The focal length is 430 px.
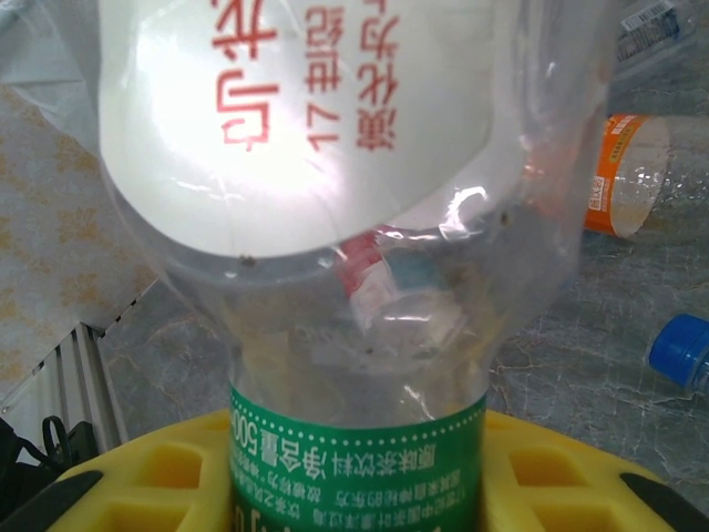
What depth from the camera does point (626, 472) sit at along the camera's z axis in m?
0.061

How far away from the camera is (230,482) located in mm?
61

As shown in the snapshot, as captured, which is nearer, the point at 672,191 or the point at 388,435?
the point at 388,435

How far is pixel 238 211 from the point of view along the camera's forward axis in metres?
0.054

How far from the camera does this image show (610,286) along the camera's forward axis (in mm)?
258

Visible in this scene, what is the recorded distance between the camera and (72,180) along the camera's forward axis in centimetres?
55.6

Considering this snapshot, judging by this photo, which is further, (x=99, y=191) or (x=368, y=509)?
(x=99, y=191)

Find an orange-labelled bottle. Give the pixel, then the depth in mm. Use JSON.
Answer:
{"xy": [630, 171], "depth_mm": 224}

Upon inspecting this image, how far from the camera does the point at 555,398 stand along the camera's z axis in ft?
0.776

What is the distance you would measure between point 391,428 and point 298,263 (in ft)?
0.076

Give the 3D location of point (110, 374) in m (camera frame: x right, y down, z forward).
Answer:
(-0.285, 0.128, 0.492)

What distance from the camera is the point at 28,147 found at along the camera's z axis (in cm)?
51.9

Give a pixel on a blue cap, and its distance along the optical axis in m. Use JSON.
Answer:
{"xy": [684, 353], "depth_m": 0.182}

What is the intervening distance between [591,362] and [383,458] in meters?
0.227

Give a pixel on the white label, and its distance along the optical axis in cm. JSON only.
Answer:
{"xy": [300, 100], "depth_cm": 5.0}

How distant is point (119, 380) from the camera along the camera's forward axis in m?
0.475

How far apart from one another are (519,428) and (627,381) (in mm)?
190

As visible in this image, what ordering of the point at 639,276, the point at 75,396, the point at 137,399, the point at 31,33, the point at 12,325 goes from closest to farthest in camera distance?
1. the point at 639,276
2. the point at 31,33
3. the point at 137,399
4. the point at 75,396
5. the point at 12,325

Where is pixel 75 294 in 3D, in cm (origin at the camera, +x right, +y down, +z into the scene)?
(-39.8, 4.5, 60.4)
